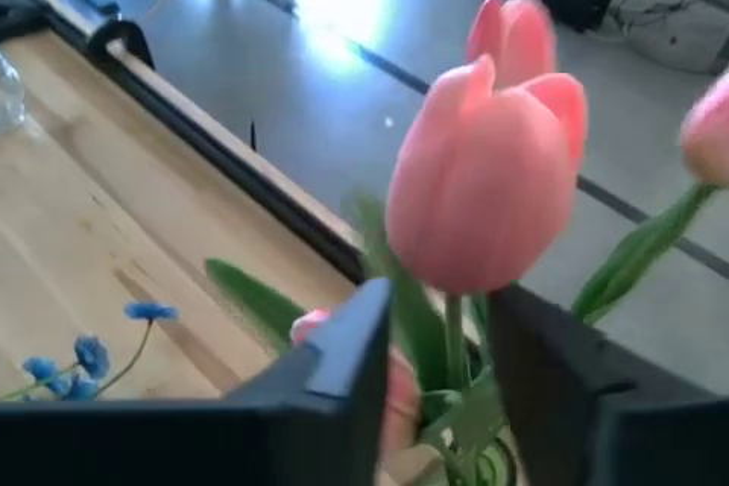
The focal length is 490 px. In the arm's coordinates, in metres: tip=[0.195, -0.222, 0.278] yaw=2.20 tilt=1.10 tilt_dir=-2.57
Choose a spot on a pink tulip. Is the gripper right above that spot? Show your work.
Pink tulip: at (488, 175)
Where the gripper would land: (447, 298)
Gap right in the picture ≈ -0.001 m
Gap up in the picture ≈ -0.001 m
Picture right, in the arm's axes = (cos(yaw), sin(yaw)) = (cos(2.20), sin(2.20)) = (-0.589, 0.808)
Picture up, in the arm's axes = (-sin(yaw), cos(yaw)) = (-0.808, -0.589)
Move = gap right * picture right + gap up * picture up = -0.001 * (-0.589, 0.808) + (-0.001) * (-0.808, -0.589) = (0.001, 0.000) m
Goal = tip + move = (0.195, -0.222) + (0.001, 0.000) = (0.196, -0.222) m
Length of the move = sqrt(0.001^2 + 0.000^2) = 0.001 m
Lined up (within 0.02 m)? 0.001 < 0.02, so yes
